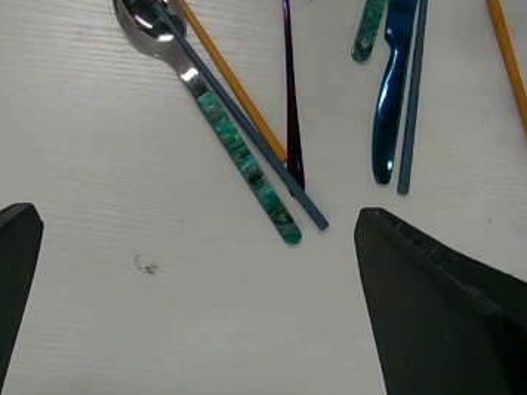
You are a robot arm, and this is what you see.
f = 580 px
How far does the hand have to reach forward to get level with the teal patterned handle @ (x=147, y=3)?
A: 223 millimeters B: 39 millimeters C: 69 millimeters D: 124 millimeters
Answer: A
Where does the teal patterned handle @ (x=147, y=3) sit laterally compared with the fingertips?
A: 40 millimeters to the right B: 40 millimeters to the left
Answer: B
